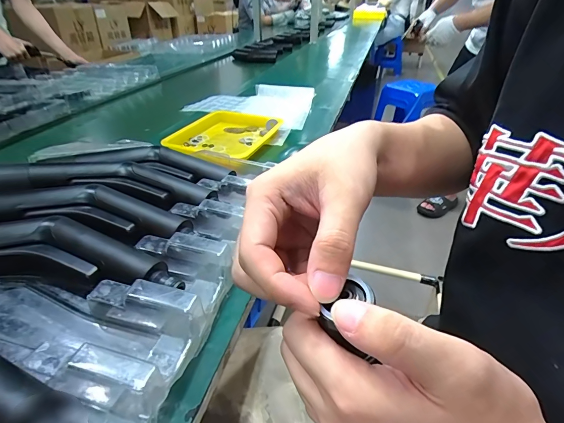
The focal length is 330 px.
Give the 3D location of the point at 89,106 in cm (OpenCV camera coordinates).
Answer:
(-49.3, -26.7, 84.7)

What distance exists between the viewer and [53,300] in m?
0.245

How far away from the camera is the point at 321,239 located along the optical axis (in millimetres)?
166

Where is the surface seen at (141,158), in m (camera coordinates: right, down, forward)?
(-0.162, -0.060, 0.380)

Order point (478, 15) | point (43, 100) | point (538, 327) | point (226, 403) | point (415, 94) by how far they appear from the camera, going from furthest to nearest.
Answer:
point (415, 94), point (478, 15), point (43, 100), point (226, 403), point (538, 327)

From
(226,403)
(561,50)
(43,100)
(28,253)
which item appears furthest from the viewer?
(43,100)

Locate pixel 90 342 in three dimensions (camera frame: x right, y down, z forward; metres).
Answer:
(-0.128, 0.087, 0.221)

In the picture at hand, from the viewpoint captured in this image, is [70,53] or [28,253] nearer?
[28,253]

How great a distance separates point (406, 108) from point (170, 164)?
6.549ft

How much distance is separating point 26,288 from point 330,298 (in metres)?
0.232

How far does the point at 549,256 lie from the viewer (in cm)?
21.9

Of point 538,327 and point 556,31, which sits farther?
point 538,327

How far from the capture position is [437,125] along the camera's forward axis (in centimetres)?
32.0

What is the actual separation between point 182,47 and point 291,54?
1.815ft

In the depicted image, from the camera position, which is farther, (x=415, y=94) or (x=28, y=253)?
(x=415, y=94)

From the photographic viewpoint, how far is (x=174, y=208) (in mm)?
311

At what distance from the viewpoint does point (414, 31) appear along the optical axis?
1.464 metres

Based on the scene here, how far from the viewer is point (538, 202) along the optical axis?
0.216 meters

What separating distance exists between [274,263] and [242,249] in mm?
19

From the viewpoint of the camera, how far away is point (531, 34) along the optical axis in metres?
0.214

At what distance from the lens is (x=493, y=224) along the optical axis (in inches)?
9.24

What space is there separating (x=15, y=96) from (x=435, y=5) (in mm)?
1639

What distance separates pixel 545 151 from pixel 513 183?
26mm
